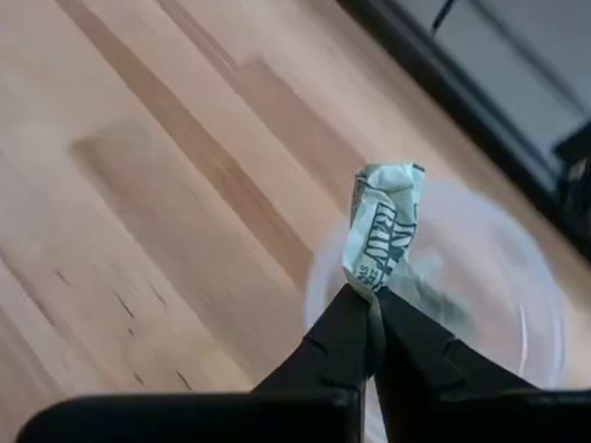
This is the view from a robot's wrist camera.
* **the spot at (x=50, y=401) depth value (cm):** 18.0
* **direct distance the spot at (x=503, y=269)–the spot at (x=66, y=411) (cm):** 24.5
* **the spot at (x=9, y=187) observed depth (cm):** 20.7
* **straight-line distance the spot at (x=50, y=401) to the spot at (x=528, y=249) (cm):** 25.3
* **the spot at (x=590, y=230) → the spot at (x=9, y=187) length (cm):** 30.6
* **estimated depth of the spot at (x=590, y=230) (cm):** 23.7
